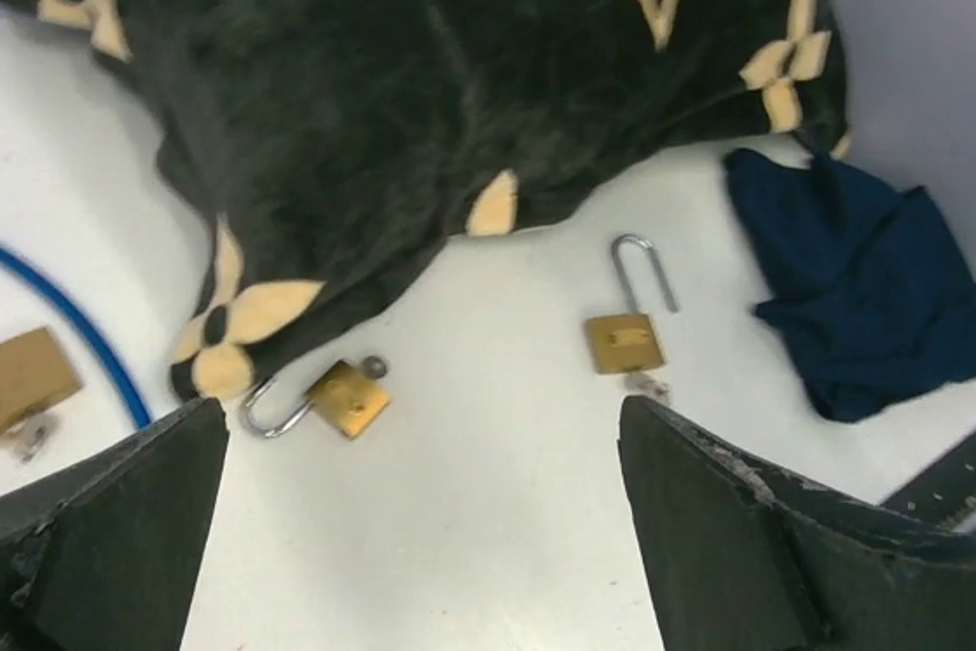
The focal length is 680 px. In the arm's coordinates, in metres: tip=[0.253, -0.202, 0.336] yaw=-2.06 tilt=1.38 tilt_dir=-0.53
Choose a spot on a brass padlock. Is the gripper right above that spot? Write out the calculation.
Brass padlock: at (622, 339)
Where the gripper would land: (317, 592)
Error right in the picture ≈ 0.227 m
Error up in the picture ≈ 0.192 m
Picture right, in the arm's axes = (cos(yaw), sin(yaw)) = (cos(-2.06), sin(-2.06)) = (-0.470, -0.883)
Picture up, in the arm's axes = (-sin(yaw), cos(yaw)) = (0.883, -0.470)
Move = error right × picture right + error up × picture up = 0.227 × (-0.470, -0.883) + 0.192 × (0.883, -0.470) = (0.063, -0.291) m
Goal = tip + move = (0.253, -0.202) + (0.063, -0.291) = (0.316, -0.493) m
Distance to move = √(0.063² + (-0.291)²) = 0.298 m
Lined up (within 0.02 m)? 0.298 ≥ 0.02, so no
